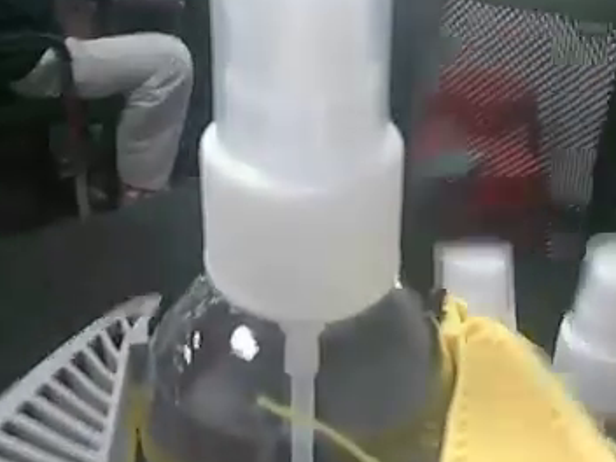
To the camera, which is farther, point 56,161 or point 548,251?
point 56,161

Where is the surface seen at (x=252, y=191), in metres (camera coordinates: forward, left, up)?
(0.094, 0.007, 0.005)

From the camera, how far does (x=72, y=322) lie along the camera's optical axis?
419mm

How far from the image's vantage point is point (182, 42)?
195.6 cm

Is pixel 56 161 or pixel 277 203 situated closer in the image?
pixel 277 203

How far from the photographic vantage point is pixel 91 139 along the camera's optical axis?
2.001m

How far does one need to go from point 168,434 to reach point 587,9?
321 mm

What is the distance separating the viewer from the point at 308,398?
10.2 centimetres

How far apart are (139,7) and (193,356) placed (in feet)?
6.742

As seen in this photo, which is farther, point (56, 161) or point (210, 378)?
point (56, 161)

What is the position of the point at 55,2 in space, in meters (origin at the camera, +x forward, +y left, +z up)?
(1.929, 0.630, 0.568)

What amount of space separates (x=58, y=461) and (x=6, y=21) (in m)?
1.819

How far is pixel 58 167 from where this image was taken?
2.048 metres

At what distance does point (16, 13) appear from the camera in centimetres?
172.6

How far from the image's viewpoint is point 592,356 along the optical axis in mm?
198

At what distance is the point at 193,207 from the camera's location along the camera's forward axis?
55.1cm

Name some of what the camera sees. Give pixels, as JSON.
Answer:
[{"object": "clear bottle", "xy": [266, 459]}]

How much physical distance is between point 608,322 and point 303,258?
121mm
